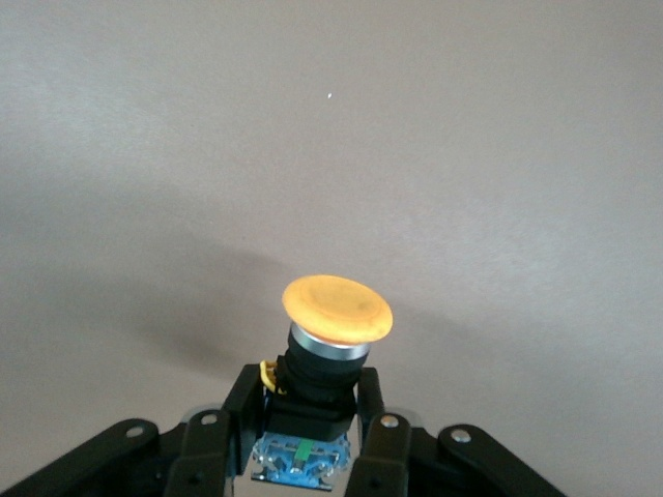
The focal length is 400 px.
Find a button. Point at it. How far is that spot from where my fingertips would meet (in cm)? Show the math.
Where the fingertips would meet: pixel (309, 404), depth ≈ 16.4 cm
Button: pixel (337, 311), depth ≈ 12.7 cm
Ahead = object depth − fingertip depth = 12.7 − 16.4 = -3.7 cm
Right of the fingertips ≈ 1.1 cm
Down from the fingertips ≈ -4.4 cm
Straight-line distance = √(ahead² + right² + down²) = √((-3.7)² + 1.1² + (-4.4)²) = 5.9 cm
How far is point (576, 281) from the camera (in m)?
0.28
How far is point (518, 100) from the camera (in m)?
0.26
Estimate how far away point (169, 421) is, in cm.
25.9
